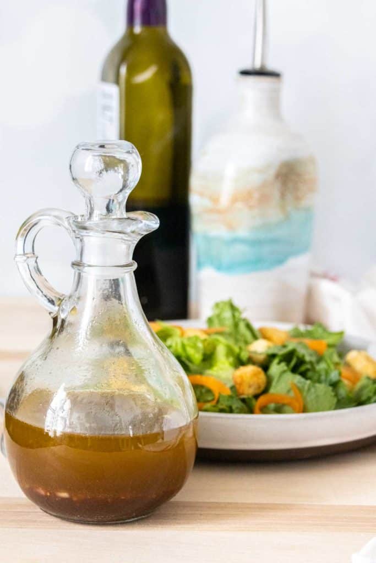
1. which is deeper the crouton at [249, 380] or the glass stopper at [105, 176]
It would be the crouton.
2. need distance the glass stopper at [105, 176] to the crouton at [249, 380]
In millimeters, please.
I get 172 mm.
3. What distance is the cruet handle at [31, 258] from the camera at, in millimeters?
Maybe 648 mm.
